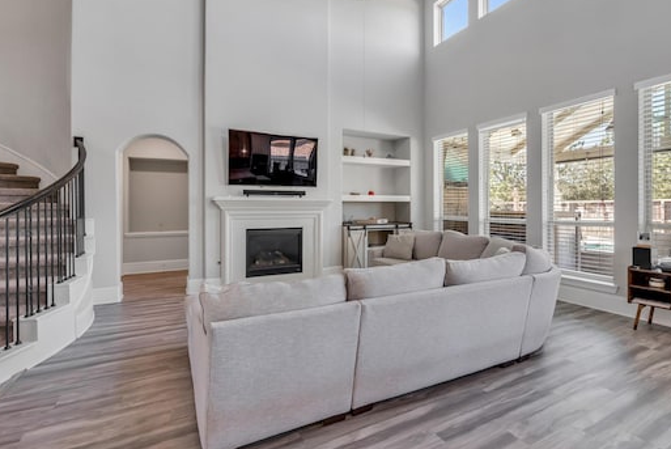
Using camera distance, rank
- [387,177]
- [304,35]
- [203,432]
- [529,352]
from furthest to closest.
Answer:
[387,177] > [304,35] > [529,352] > [203,432]

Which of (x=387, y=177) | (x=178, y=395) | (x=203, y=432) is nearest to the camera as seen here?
(x=203, y=432)

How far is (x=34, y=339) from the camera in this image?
298 cm

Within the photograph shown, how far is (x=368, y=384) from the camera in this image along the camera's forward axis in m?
2.26

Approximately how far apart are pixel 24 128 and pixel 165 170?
208cm

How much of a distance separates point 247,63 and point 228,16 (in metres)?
0.70

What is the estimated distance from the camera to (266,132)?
18.6ft

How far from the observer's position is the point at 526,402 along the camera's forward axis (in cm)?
240

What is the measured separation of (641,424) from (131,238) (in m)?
6.89

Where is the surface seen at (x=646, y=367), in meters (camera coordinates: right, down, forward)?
(2.36, 1.08, 2.86)

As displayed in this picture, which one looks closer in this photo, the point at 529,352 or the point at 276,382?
the point at 276,382

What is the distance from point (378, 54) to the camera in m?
6.69

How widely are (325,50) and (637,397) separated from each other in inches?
230

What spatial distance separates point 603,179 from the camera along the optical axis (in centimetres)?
431

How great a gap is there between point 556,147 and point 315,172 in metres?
3.44

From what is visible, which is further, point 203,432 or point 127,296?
point 127,296

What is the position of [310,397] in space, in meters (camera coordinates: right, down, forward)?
(-0.13, 0.93, 2.08)

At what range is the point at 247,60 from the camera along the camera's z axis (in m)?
5.55

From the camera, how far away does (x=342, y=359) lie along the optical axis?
2.12 metres

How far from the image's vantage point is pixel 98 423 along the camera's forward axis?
2252 millimetres

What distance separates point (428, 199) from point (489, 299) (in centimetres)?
467

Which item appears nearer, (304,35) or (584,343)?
(584,343)

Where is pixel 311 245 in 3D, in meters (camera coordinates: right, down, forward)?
(-0.37, 0.32, 6.08)
